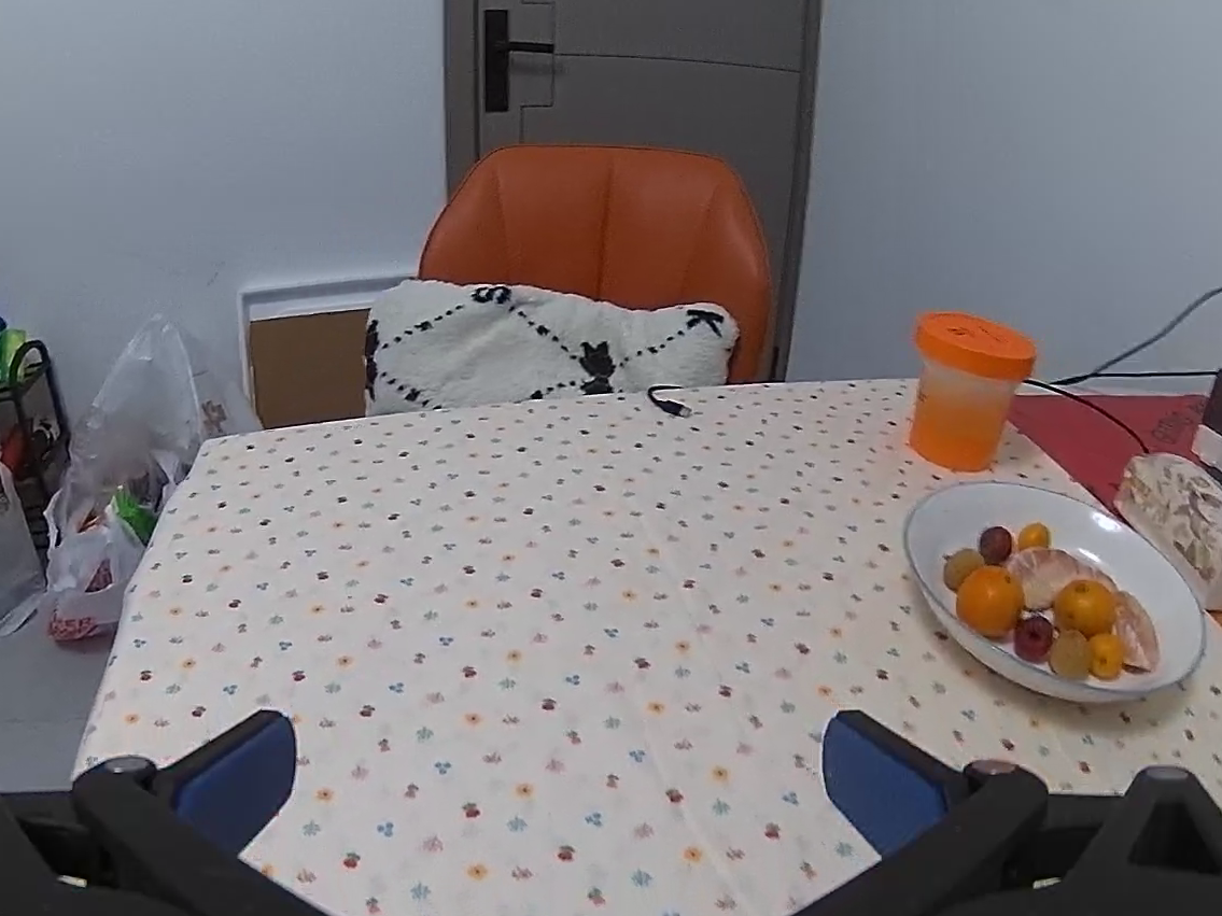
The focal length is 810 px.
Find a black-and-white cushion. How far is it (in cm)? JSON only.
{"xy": [443, 344], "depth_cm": 98.5}
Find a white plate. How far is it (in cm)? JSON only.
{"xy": [945, 520], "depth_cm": 47.9}
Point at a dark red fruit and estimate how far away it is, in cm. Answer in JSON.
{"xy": [1035, 632], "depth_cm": 39.4}
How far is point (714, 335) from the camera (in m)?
0.982
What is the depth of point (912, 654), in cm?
41.7
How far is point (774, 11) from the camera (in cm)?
157.8
